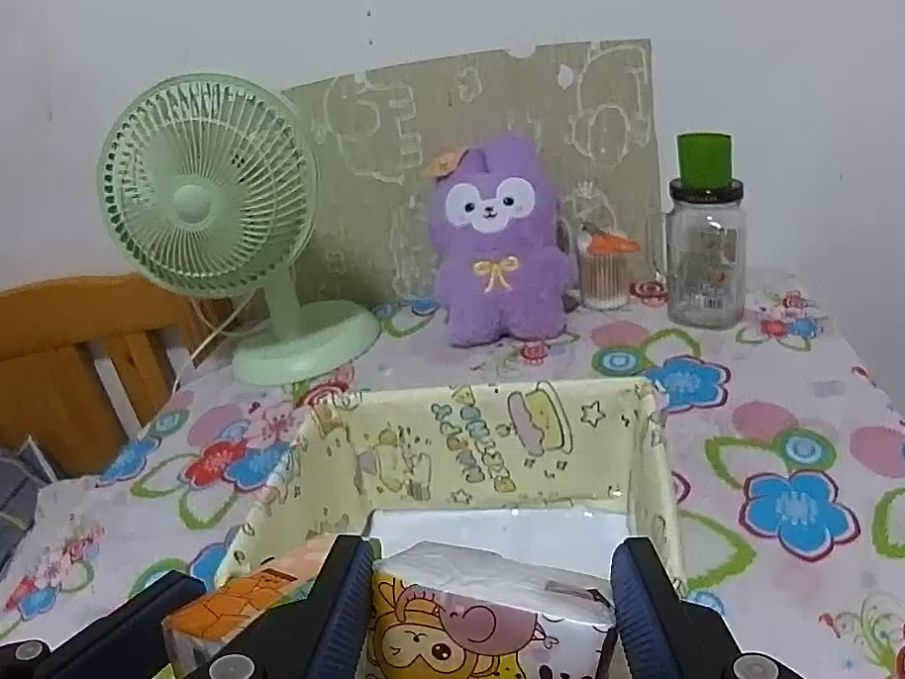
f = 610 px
Input: Before I do anything, I need to know how wide the purple plush toy is. [centimeters] Digits only.
Output: 12.5
Input: what is distance of the purple plush toy to the camera
[centimeters] Digits only.
Output: 57.7
